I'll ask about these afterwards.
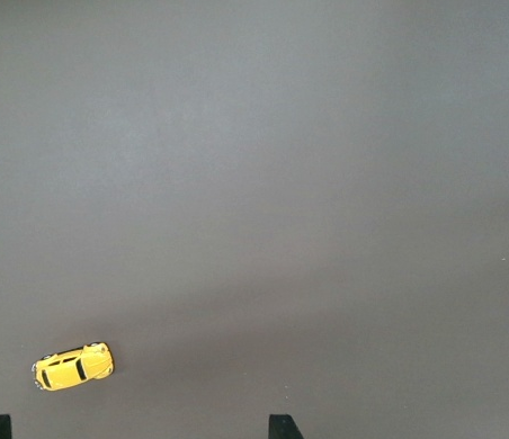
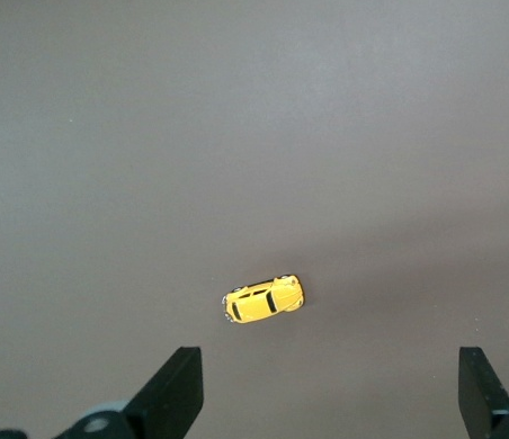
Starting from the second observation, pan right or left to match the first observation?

Right.

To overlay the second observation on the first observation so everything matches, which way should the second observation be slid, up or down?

Down.

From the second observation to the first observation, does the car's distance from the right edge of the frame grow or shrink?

Grow.

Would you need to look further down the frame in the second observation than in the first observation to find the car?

No.

